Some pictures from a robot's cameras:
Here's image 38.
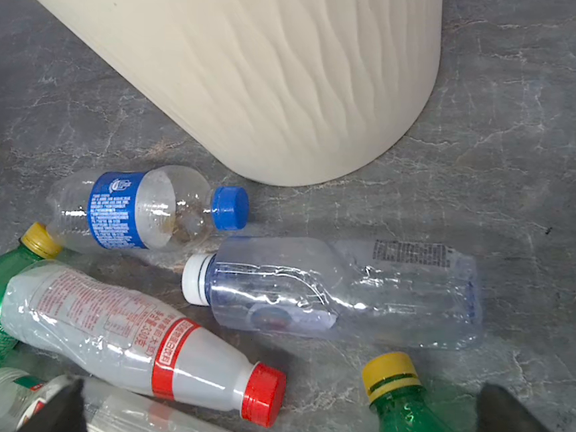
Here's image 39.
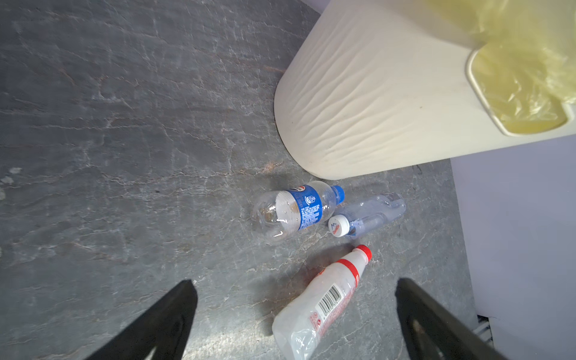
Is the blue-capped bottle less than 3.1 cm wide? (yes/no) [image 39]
no

